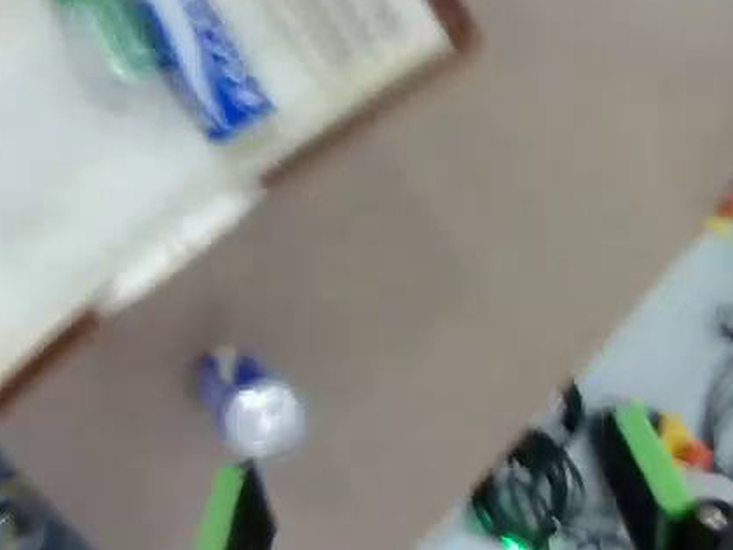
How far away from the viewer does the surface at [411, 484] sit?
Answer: approx. 56.1 centimeters
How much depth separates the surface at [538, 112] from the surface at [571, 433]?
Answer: approx. 17.3 centimeters
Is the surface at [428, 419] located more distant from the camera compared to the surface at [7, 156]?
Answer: yes
